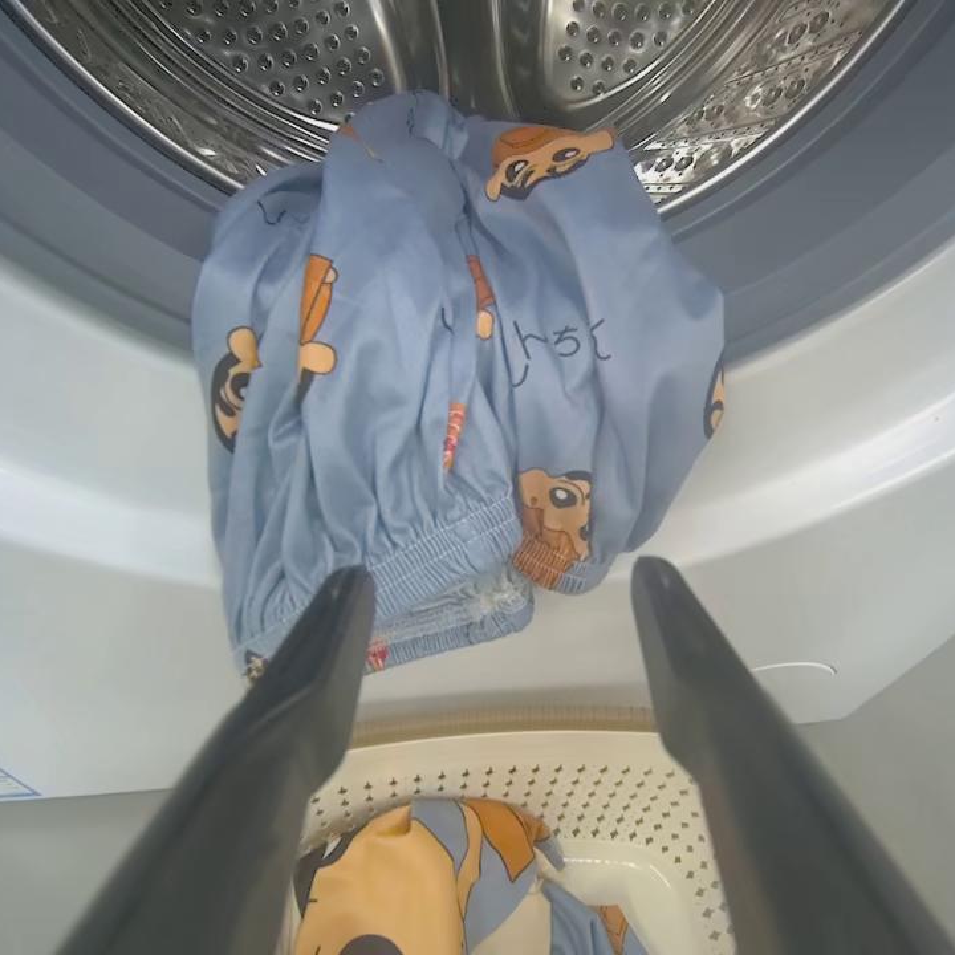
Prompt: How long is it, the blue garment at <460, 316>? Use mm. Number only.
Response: 195

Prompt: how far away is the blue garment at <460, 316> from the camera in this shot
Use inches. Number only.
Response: 6.7

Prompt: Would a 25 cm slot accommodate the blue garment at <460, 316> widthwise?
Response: yes

